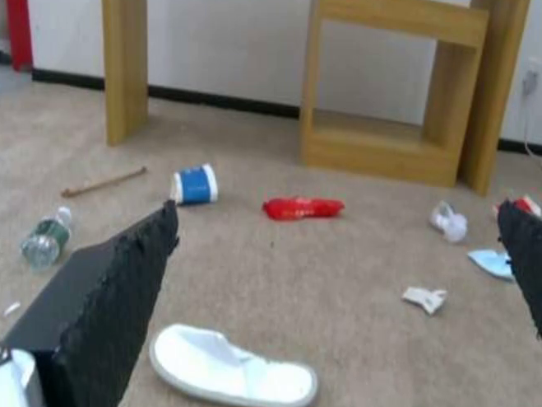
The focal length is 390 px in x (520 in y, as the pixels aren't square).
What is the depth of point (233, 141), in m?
1.509
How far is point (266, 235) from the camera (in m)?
0.973
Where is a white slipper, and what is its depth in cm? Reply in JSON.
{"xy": [196, 358], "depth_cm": 58.7}
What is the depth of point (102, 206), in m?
0.970
